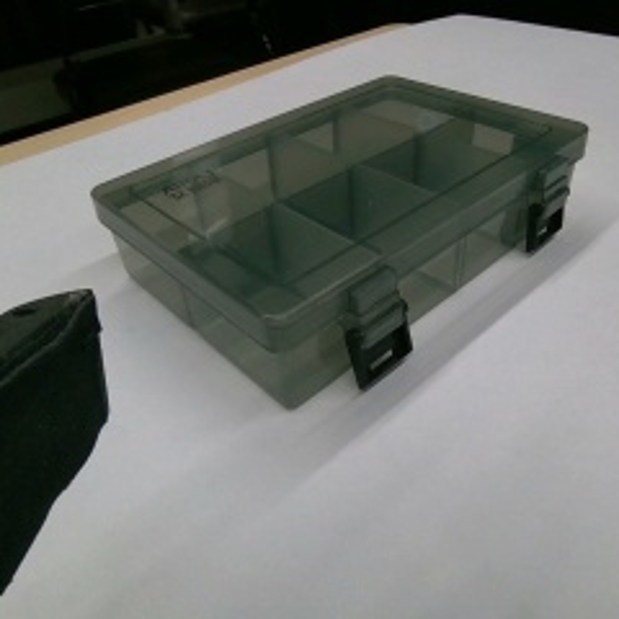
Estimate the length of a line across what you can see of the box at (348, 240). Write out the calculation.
True size ≈ 20.2 cm
Opposite edges: (171, 309), (580, 151)
Size in the image = √((580 - 171)² + (309 - 151)²) = 438 px
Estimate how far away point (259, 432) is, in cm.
19.5
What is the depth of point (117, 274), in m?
0.28
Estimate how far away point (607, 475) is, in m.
0.17
